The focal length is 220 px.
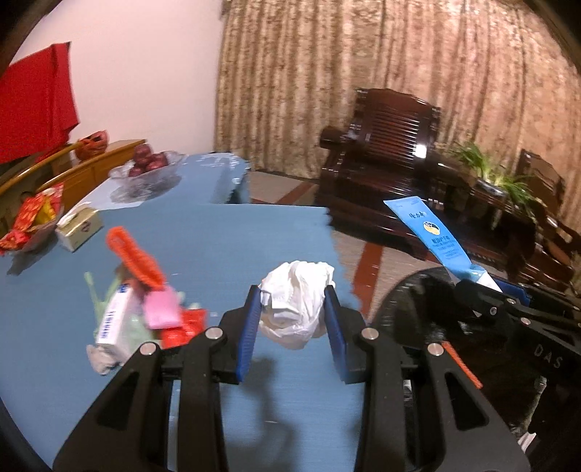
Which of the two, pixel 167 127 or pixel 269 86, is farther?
pixel 269 86

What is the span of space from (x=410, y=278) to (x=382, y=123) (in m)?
1.62

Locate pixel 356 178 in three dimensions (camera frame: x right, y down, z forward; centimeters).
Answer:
(37.3, -35.3, 124.9)

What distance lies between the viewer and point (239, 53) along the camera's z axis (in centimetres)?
174.0

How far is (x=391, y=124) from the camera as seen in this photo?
1479mm

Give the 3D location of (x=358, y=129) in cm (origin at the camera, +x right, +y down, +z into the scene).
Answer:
(51.7, -86.6, 156.2)

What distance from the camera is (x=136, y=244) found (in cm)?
37.8

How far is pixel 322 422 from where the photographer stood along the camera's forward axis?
172mm

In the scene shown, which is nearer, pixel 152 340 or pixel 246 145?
pixel 152 340

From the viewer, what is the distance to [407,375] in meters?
0.06

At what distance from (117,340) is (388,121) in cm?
192.4

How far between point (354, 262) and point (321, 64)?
178.9cm

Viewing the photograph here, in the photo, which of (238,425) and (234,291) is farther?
(234,291)

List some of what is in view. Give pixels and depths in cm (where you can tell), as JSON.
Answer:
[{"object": "dark wooden armchair", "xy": [384, 145], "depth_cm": 154.4}, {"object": "tissue box", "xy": [78, 226]}, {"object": "plant", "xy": [490, 170]}, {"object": "blue table", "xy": [217, 236], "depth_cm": 42.0}, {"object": "crumpled white tissue", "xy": [296, 305], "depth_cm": 11.0}]

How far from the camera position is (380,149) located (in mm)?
1567

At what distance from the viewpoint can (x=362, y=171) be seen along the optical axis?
4.681ft

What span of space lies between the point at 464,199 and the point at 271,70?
2054 millimetres

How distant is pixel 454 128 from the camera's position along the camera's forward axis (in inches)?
51.83
